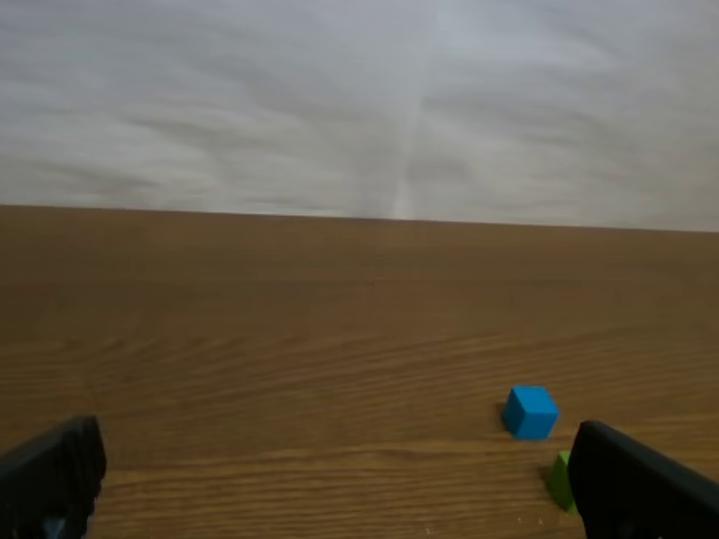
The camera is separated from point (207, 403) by 33.5 centimetres.
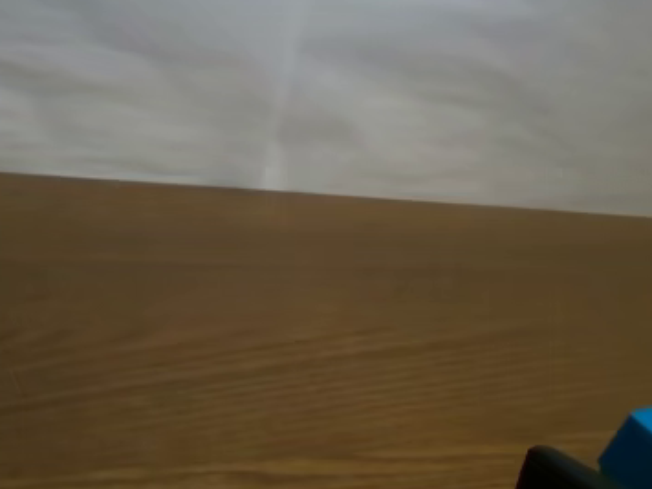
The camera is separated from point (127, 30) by 53.8 centimetres.
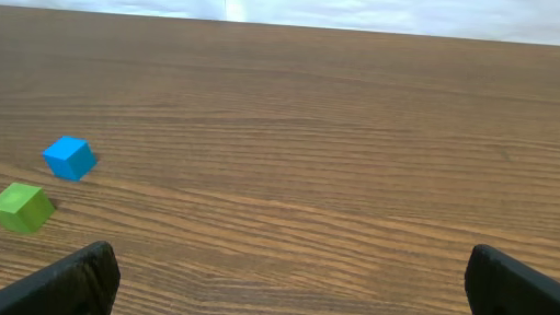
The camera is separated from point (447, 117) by 38.4 centimetres.
